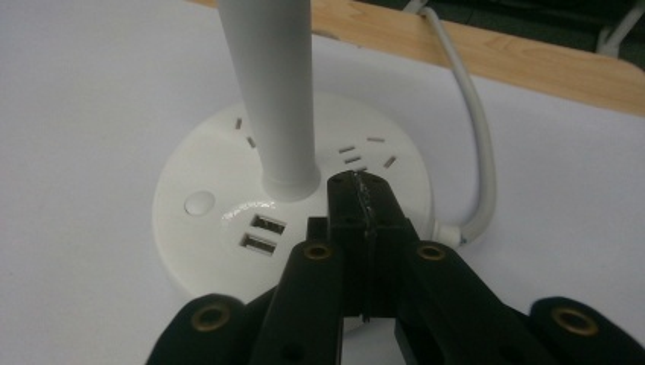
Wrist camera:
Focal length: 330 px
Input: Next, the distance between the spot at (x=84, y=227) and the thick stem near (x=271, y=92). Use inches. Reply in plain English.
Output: The distance of the spot at (x=84, y=227) from the thick stem near (x=271, y=92) is about 5.3 inches.
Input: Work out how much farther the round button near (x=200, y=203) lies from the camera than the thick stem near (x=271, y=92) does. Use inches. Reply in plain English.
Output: Depth-wise, the round button near (x=200, y=203) exceeds the thick stem near (x=271, y=92) by 1.6 inches.
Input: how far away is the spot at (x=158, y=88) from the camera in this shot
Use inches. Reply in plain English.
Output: The camera sees the spot at (x=158, y=88) at a depth of 8.7 inches.
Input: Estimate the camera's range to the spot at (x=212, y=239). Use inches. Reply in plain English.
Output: From the lens, the spot at (x=212, y=239) is about 4.9 inches away.
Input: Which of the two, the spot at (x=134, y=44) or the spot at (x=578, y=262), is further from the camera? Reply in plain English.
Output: Of the spot at (x=134, y=44) and the spot at (x=578, y=262), the more distant from the viewpoint is the spot at (x=134, y=44).
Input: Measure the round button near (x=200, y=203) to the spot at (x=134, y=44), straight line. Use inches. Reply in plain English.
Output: The Euclidean distance from the round button near (x=200, y=203) to the spot at (x=134, y=44) measures 7.5 inches.
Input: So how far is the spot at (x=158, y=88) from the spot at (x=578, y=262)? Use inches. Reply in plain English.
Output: Straight-line distance, the spot at (x=158, y=88) to the spot at (x=578, y=262): 10.1 inches.
